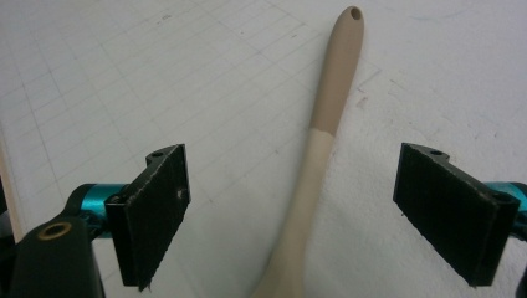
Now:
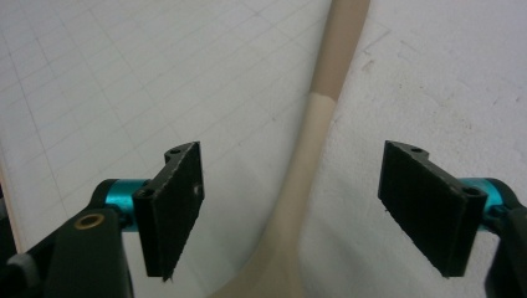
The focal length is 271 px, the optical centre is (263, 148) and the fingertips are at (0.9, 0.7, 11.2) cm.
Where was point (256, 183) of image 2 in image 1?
[262, 212]
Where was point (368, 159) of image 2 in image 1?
[364, 190]
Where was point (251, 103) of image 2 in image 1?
[255, 136]
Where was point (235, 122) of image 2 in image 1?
[240, 154]
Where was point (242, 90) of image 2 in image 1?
[247, 123]
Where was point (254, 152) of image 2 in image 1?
[259, 182]
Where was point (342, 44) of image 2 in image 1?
[338, 81]
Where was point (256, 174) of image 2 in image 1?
[262, 203]
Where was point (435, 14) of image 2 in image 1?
[420, 56]
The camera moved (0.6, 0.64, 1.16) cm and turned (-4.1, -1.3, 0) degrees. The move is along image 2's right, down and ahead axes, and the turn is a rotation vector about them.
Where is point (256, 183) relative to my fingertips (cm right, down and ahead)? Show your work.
Match in image 1: (262, 212)
Lens distortion: small
Corrected for the turn = (262, 212) rotated by (4.1, 1.3, 0) degrees = (268, 192)
Shift in x = 268 - 256 = 12 px
Pixels from centre = 268 - 263 = 5 px
Depth = (focal length * move right - pixels from centre * move ahead) / shift = (271 * 0.6 - 5 * 1.16) / 12 = (162.6 - 5.8) / 12 = 156.8 / 12 = 13.1 cm
Right of the camera = (x - centre x) * depth / focal length = (256 - 263) * 13.1 / 271 = -0.3 cm
Down from the camera = (y - centre y) * depth / focal length = (183 - 148) * 13.1 / 271 = 1.7 cm
From the fingertips = (right, down, depth) - fingertips = (-0.3, 1.7, 13.1) - (0.9, 0.7, 11.2) = (-1.2, 1.0, 1.9) cm
Between the fingers? maybe
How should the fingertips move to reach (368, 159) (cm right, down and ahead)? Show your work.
Match in image 1: (364, 190)
Lens distortion: small
Corrected for the turn = (364, 190) rotated by (4.1, 1.3, 0) degrees = (370, 171)
Shift in y = 171 - 159 = 12 px
Pixels from centre = 171 - 148 = 23 px
Depth = (focal length * move down - pixels from centre * move ahead) / shift = (271 * 0.64 - 23 * 1.16) / 12 = (173.44 - 26.68) / 12 = 146.76 / 12 = 12.2 cm
Right of the camera = (x - centre x) * depth / focal length = (368 - 263) * 12.2 / 271 = 4.7 cm
Down from the camera = (y - centre y) * depth / focal length = (159 - 148) * 12.2 / 271 = 0.5 cm
From the fingertips = (right, down, depth) - fingertips = (4.7, 0.5, 12.2) - (0.9, 0.7, 11.2) = (3.8, -0.2, 1.0) cm
Between the fingers? maybe
